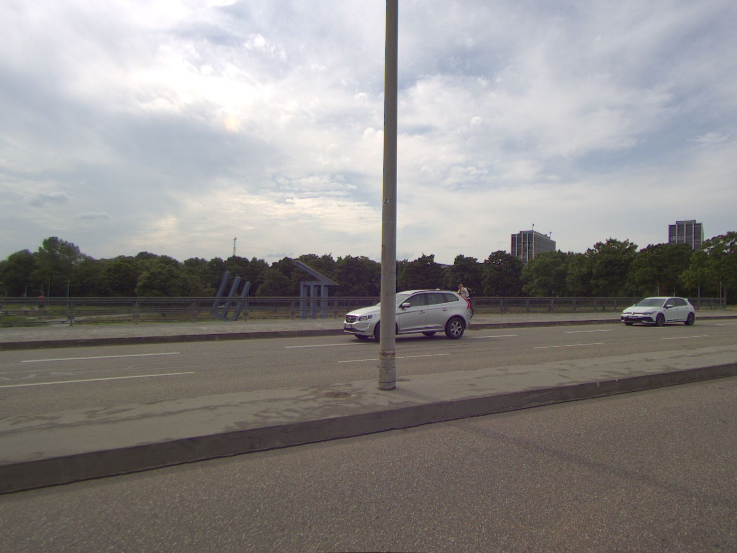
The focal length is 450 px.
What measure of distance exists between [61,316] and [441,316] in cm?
1416

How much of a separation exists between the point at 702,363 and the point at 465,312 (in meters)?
8.98

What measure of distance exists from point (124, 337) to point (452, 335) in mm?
10400

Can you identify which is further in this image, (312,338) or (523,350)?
(312,338)

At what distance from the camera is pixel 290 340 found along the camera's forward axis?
13.2 m

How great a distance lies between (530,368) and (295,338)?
8764mm

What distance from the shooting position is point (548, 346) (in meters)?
11.3

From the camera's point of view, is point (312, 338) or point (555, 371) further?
point (312, 338)

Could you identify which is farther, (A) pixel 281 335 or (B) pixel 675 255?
(B) pixel 675 255

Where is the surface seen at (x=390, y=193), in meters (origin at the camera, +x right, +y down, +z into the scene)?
(0.27, -0.97, 5.49)

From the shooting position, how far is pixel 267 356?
9.57 m

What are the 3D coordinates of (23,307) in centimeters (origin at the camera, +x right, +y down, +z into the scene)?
(-1259, 109, 1668)

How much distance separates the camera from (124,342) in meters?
12.6

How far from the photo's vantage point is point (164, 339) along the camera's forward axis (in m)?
13.6

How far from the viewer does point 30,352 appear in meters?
10.3

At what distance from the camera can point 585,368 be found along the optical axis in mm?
6436

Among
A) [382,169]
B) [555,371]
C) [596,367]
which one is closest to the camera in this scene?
[382,169]

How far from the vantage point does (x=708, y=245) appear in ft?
205

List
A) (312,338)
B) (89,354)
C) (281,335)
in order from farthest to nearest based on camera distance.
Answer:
(281,335) → (312,338) → (89,354)

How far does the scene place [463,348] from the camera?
1089 cm

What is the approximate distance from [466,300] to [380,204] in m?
11.2

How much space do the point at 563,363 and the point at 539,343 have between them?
18.7ft

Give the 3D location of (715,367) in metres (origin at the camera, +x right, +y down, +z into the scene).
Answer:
(5.82, 1.47, 7.53)
